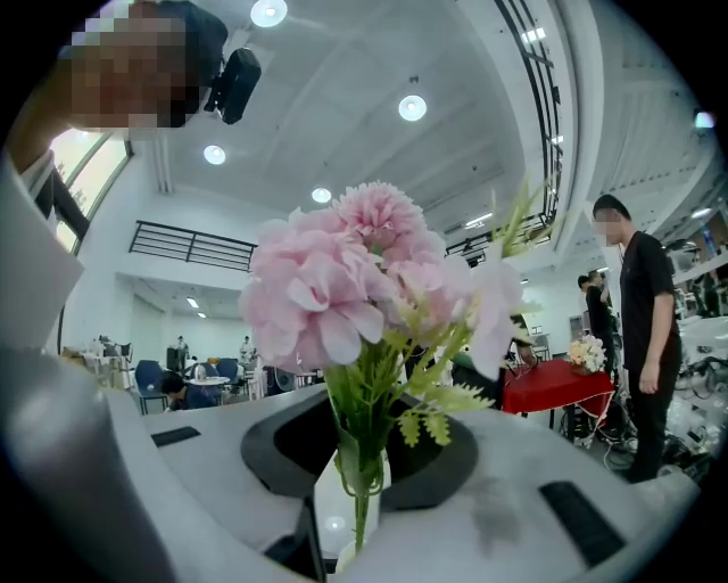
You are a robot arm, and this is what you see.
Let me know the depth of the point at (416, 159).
Around 4435 mm.

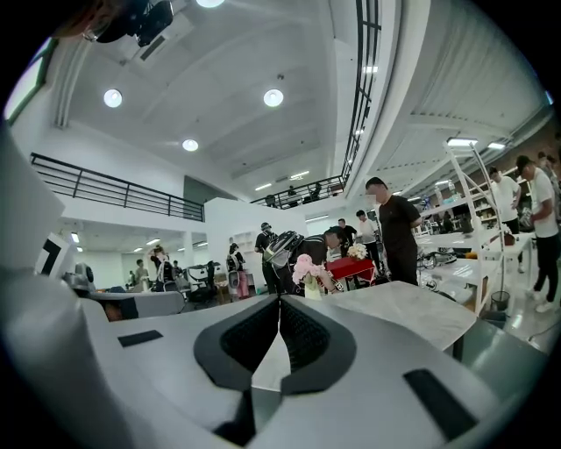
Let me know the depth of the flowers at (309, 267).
Around 518 mm.

